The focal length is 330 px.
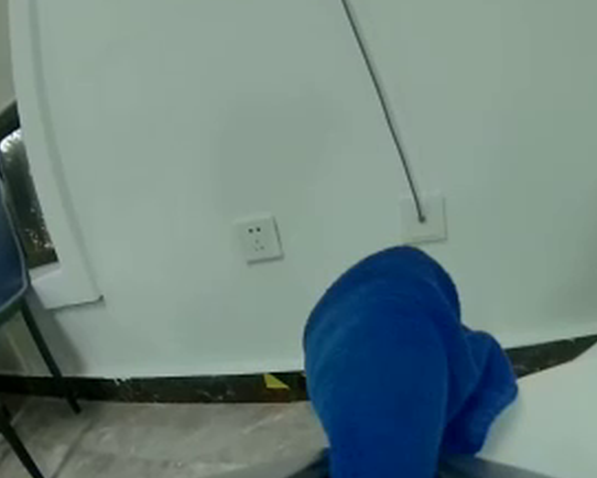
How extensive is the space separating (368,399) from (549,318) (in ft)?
2.379

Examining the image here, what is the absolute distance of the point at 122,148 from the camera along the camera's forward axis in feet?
2.527

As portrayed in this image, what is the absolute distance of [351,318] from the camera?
99 millimetres

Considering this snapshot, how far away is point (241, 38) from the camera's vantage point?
627 millimetres

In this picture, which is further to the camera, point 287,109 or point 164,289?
point 164,289

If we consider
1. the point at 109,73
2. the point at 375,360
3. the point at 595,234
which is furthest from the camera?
the point at 109,73

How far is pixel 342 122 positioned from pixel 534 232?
432mm

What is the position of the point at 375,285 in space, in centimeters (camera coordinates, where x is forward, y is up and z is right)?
(10.3, -1.5, 2.4)

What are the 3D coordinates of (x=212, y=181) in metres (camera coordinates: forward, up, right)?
(0.722, 0.122, -0.182)

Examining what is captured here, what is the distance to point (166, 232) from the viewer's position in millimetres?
787

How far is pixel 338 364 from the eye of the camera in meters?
0.092

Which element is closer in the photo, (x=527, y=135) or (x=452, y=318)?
(x=452, y=318)

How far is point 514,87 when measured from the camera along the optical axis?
50.2 centimetres

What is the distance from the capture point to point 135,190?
787 millimetres

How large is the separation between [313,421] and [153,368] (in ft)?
1.675

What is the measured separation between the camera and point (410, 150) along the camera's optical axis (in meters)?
0.589

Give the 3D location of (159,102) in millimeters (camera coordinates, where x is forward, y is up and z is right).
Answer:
(713, 295, -305)

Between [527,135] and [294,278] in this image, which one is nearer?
[527,135]

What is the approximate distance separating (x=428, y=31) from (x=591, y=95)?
33.0 centimetres

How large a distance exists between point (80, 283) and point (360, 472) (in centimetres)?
105.1

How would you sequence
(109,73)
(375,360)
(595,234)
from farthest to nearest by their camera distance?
(109,73)
(595,234)
(375,360)

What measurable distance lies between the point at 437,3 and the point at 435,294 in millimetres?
634

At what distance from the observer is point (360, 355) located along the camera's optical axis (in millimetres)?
89
